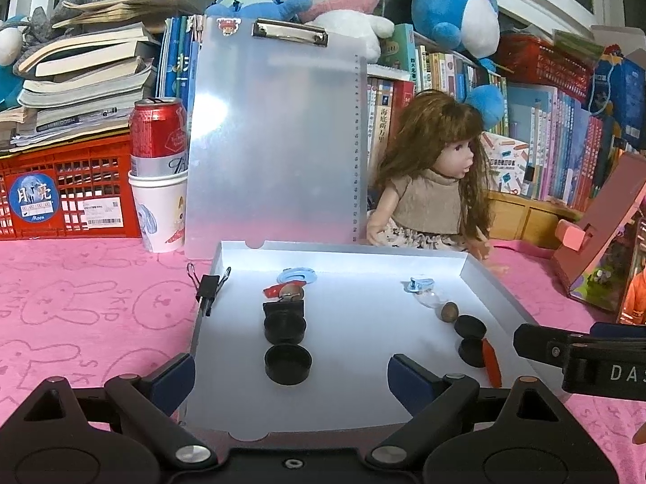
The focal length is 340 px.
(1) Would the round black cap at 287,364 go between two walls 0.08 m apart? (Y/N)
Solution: Y
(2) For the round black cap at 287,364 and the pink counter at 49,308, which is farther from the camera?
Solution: the pink counter
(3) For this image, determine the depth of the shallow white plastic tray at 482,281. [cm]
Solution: 34.7 cm
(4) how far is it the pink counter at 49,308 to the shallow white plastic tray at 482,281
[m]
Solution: 0.473 m
